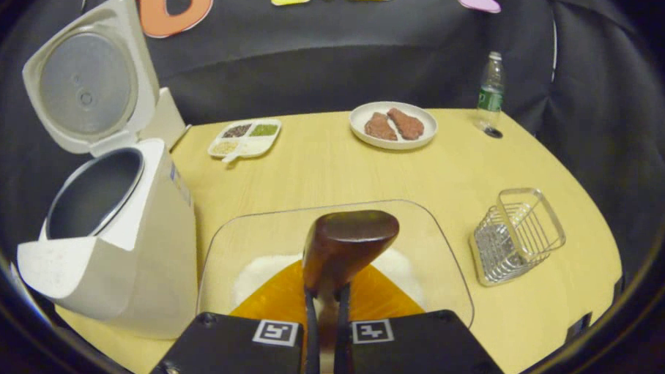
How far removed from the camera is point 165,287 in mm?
149

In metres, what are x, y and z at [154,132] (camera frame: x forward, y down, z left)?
(0.438, -0.138, 0.433)

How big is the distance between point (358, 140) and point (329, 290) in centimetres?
42.5

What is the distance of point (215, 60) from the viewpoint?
53.9 cm

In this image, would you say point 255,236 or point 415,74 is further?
point 415,74

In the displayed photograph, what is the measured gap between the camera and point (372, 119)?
535mm

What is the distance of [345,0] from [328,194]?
23.83 inches

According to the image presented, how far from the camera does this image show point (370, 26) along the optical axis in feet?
1.688

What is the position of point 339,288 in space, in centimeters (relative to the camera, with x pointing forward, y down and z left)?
(10.0, 5.4, -0.4)

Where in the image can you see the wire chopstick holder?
(518, 235)

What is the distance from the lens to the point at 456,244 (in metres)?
0.275

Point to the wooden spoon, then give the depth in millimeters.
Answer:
[345,246], 74 millimeters

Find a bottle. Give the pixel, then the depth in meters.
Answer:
(489, 91), 0.416 meters

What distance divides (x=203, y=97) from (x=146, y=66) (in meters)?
0.476

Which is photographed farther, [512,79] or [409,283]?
[512,79]

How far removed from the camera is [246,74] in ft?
1.928

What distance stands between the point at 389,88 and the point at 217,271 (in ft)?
2.260

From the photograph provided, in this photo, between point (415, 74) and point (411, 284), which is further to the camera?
point (415, 74)

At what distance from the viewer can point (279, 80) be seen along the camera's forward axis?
613mm

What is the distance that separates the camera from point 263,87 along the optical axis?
0.623m
